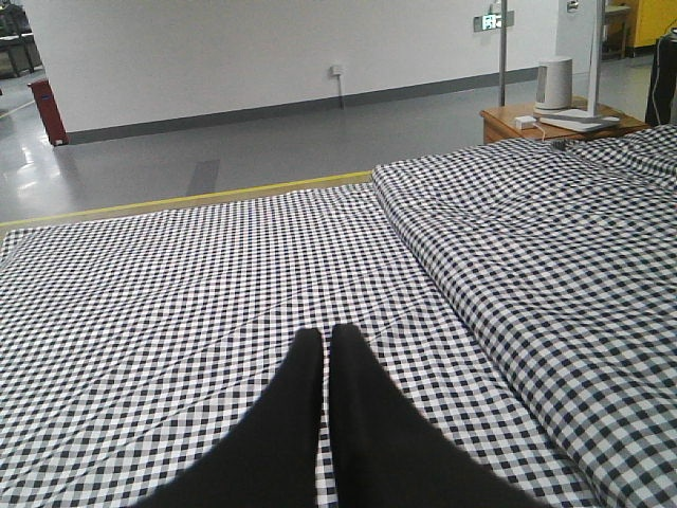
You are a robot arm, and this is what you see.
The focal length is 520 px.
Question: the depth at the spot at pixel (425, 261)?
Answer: 102.4 centimeters

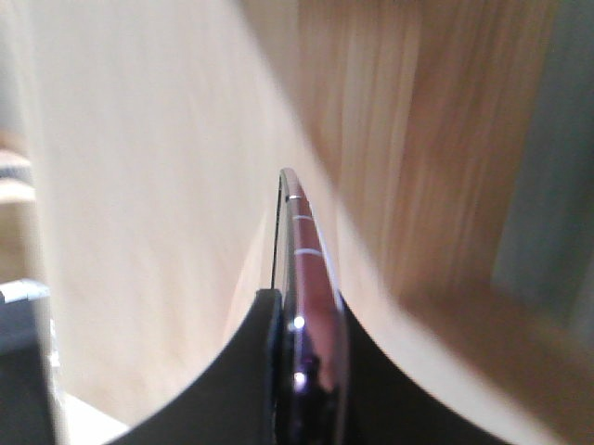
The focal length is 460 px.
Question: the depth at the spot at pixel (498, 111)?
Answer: 31.8 centimeters

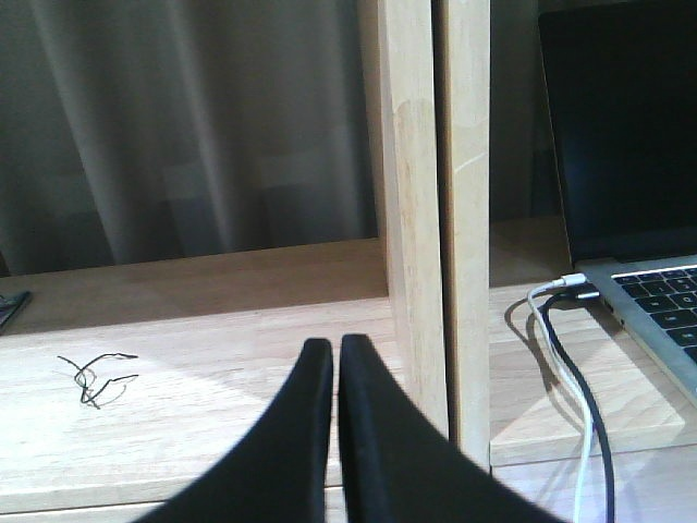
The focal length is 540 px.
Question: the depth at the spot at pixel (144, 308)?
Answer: 50.0 centimeters

